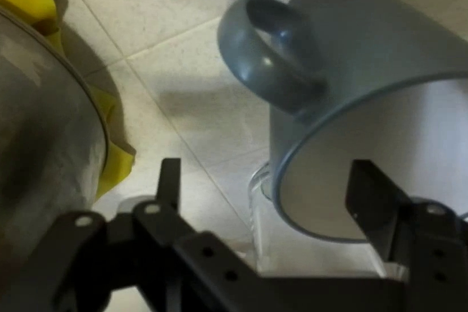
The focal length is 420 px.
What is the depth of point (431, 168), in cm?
18.3
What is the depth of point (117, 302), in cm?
42.5
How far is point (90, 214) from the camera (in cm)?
11.6
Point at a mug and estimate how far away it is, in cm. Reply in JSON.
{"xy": [444, 117], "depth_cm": 17.5}
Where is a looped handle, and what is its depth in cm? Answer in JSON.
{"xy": [280, 82], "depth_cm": 13.3}
